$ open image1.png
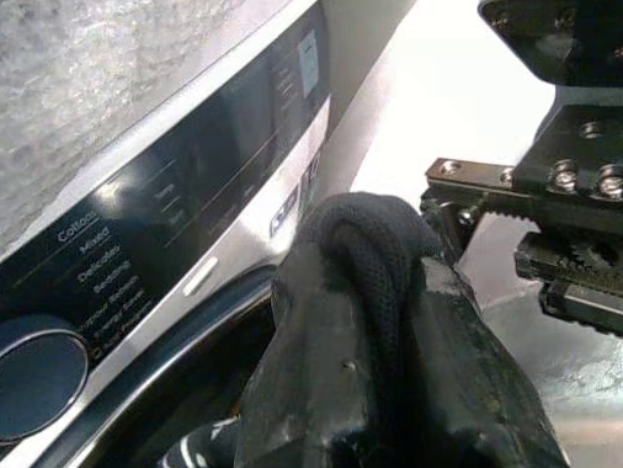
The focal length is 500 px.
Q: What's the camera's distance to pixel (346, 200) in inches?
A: about 3.4 inches
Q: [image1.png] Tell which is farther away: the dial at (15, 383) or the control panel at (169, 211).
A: the control panel
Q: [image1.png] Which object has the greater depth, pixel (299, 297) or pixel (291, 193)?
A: pixel (291, 193)
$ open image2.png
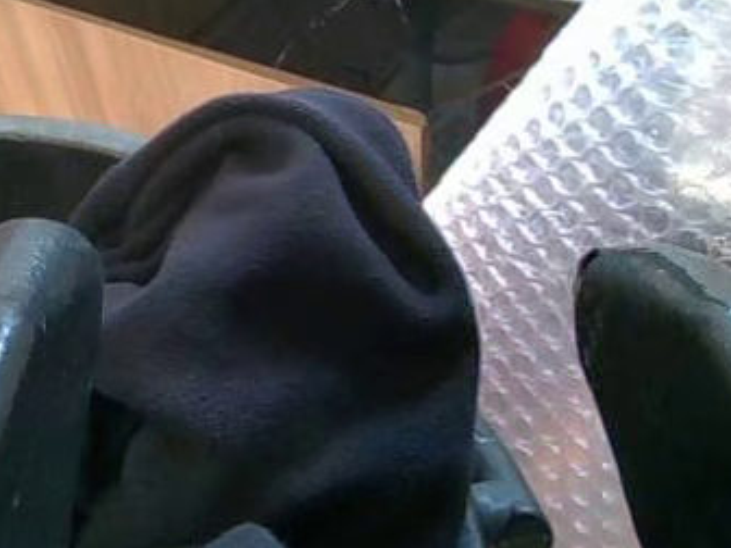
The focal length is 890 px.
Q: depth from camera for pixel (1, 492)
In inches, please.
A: about 2.5 inches
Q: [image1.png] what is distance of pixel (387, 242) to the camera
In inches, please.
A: about 3.0 inches
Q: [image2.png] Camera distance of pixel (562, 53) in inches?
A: about 9.5 inches
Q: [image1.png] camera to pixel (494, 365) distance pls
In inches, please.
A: about 2.5 inches
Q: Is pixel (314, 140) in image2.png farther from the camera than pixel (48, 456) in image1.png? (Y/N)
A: N
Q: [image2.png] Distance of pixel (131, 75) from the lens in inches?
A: about 26.5 inches
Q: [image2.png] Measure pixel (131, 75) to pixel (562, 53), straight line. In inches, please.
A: about 19.7 inches
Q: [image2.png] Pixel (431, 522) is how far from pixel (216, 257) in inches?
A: about 2.1 inches
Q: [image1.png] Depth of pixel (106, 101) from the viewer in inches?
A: about 6.4 inches
